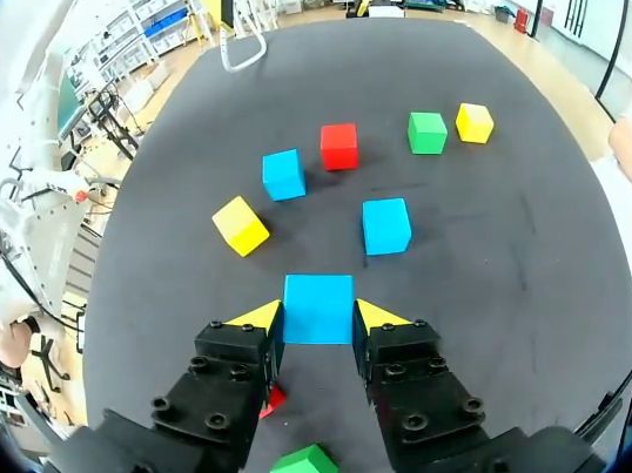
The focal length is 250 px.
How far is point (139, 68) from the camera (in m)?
3.008
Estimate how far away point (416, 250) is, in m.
0.180
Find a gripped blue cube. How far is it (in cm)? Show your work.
Pixel: (317, 301)
Edge pixels: (284, 309), (353, 309)
Size in pixels = 353 - 284 = 69 px
Physical size ≈ 2.7 cm
Depth = focal length × physical size / size in pixels = 250 × 2.7 / 69 = 9.8 cm
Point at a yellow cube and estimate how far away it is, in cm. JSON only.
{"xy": [237, 222], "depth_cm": 17.7}
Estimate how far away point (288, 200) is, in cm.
21.8
